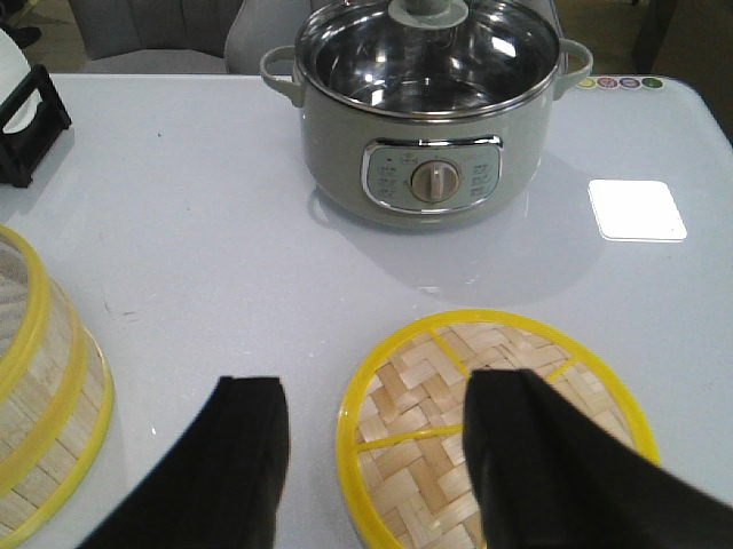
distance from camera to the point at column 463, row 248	0.544 m
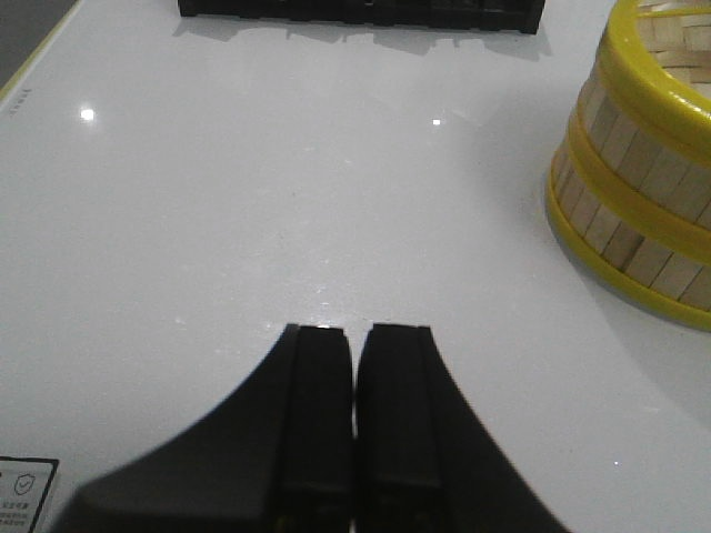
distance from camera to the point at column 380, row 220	0.421 m
